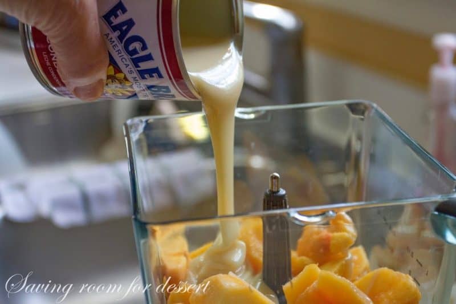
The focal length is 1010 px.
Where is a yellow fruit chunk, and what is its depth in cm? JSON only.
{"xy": [332, 291], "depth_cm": 46.5}
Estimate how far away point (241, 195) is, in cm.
58.2
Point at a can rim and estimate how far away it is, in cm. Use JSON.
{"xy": [33, 58], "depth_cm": 49.6}
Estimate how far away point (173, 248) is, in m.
0.48
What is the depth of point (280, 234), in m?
0.46
